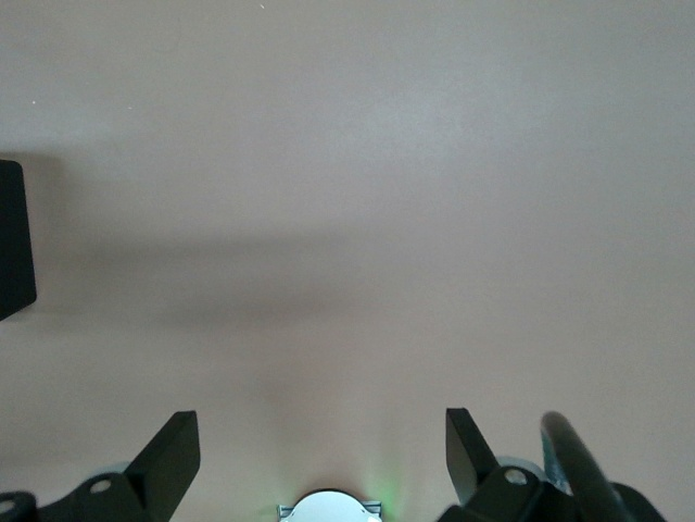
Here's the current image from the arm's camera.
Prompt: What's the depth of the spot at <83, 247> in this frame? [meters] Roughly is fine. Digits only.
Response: 0.66

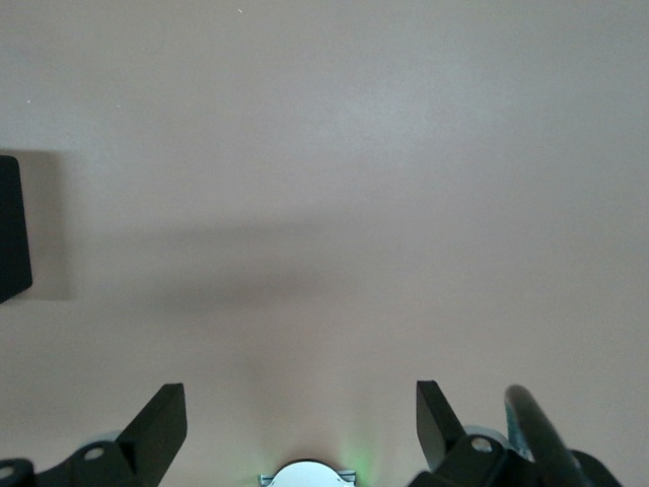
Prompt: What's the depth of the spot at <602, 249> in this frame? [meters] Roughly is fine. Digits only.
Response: 0.65

